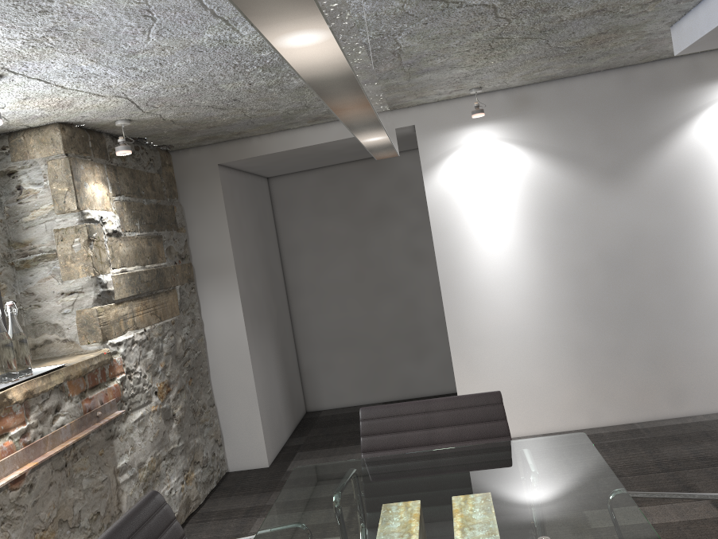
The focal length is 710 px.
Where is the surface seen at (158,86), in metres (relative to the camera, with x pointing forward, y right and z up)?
(2.89, -0.83, 0.76)

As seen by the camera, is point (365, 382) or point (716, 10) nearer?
point (716, 10)

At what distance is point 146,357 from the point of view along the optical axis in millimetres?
3710

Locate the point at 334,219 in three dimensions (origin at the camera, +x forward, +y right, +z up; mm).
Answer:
(5873, -206, 418)

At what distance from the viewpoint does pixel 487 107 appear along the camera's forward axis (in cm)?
435

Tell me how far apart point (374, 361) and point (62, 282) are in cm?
311

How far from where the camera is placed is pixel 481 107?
14.3ft

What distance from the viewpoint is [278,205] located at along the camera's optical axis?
233 inches

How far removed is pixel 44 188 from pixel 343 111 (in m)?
2.46

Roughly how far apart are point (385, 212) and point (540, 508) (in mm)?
4288

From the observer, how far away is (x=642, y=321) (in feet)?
14.2

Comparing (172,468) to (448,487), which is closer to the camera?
(448,487)

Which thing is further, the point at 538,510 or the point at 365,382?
the point at 365,382

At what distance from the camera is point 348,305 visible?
5902 millimetres

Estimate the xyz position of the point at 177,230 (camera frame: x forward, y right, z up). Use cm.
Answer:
(444, -115, 25)

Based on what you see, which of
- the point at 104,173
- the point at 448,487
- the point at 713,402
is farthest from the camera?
the point at 713,402

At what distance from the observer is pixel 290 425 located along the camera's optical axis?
5.39 metres

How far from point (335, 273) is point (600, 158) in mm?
2409

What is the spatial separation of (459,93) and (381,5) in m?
1.96

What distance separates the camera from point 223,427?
4.66 m

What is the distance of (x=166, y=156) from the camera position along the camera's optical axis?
445 centimetres

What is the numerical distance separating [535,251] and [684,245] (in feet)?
2.86

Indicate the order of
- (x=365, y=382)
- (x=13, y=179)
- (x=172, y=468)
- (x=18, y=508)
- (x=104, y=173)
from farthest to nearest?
(x=365, y=382)
(x=172, y=468)
(x=104, y=173)
(x=13, y=179)
(x=18, y=508)
